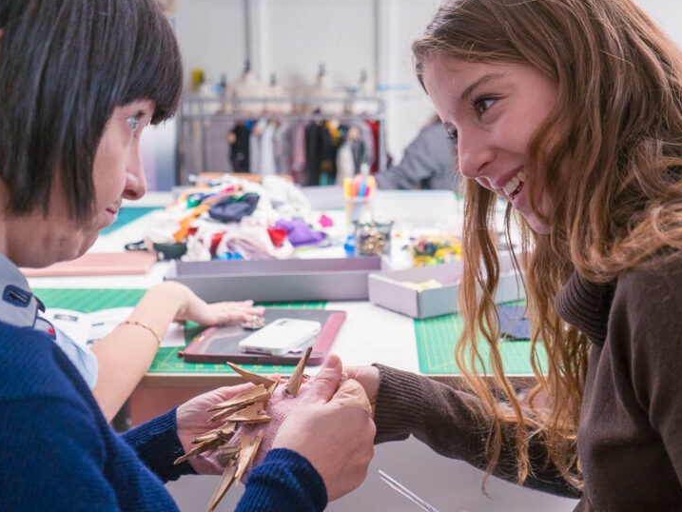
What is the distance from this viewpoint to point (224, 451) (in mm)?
1136

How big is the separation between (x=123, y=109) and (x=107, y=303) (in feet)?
4.37

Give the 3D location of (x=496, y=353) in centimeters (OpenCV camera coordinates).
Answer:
(28, 18, 134)

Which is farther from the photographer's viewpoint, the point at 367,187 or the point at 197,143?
the point at 197,143

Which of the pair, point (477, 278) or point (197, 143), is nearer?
point (477, 278)

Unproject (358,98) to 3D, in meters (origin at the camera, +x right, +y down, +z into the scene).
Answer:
(0.16, -1.48, 7.05)

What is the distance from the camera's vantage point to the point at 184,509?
1.66m

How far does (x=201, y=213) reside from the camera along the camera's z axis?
2.67 meters

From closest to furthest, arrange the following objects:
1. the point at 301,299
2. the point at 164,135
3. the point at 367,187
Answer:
1. the point at 301,299
2. the point at 367,187
3. the point at 164,135

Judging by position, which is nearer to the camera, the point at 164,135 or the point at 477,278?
the point at 477,278

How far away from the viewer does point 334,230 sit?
3119 mm

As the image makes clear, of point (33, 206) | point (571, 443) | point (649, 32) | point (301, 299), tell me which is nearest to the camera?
point (33, 206)

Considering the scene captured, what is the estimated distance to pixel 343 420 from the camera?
1.03m

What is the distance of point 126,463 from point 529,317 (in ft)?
2.75

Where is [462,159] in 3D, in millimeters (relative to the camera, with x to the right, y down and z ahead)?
(178, -141, 1089)

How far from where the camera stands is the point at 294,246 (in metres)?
2.71

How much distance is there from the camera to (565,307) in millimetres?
949

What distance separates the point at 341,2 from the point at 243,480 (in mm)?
6724

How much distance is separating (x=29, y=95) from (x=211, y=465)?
0.72 metres

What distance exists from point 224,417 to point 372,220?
4.84 feet

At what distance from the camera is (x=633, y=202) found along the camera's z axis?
36.0 inches

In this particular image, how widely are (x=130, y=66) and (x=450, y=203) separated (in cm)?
291

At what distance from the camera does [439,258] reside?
7.61 ft
